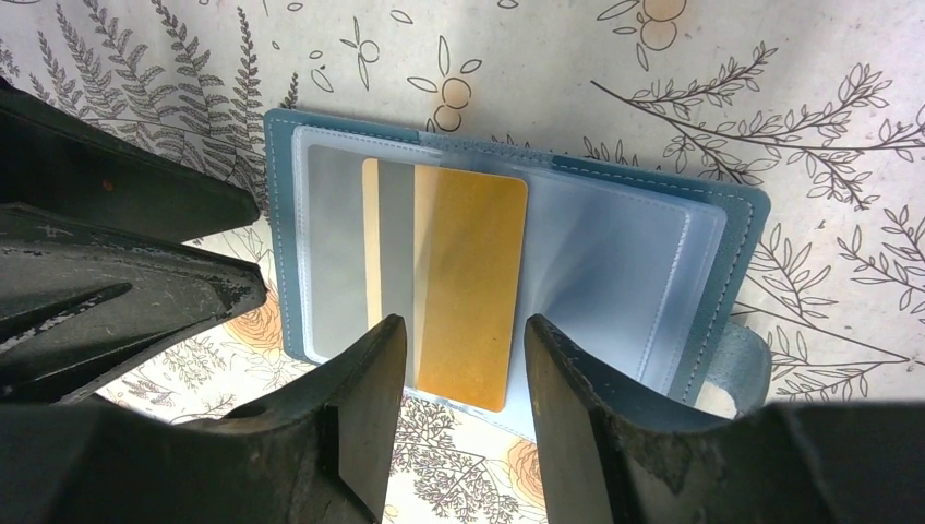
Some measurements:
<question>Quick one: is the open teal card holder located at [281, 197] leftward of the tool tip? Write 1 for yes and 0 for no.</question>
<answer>1</answer>
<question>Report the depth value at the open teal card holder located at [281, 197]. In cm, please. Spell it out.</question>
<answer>Seventeen centimetres</answer>
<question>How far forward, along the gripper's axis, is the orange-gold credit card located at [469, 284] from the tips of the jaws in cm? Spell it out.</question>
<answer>One centimetre</answer>
